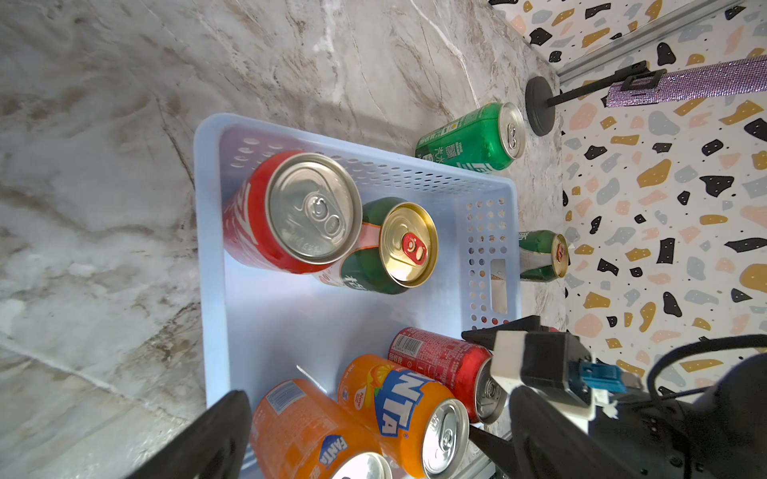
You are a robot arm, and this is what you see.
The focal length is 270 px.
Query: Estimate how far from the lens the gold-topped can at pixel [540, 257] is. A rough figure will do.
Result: 33 centimetres
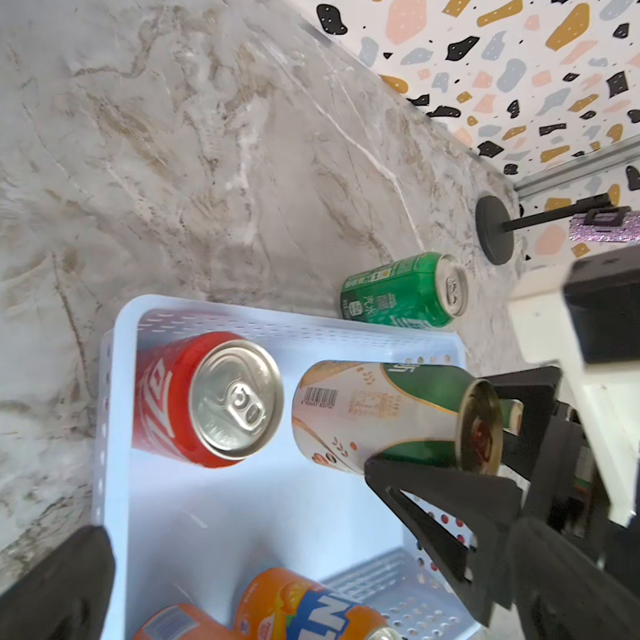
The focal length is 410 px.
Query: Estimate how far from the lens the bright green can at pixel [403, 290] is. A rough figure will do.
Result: 36 centimetres
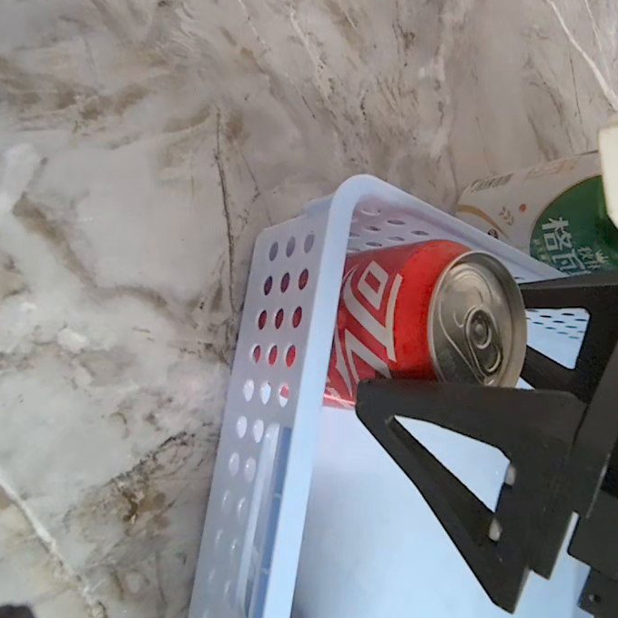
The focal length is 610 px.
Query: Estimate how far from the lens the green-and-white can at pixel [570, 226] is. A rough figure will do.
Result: 32 centimetres
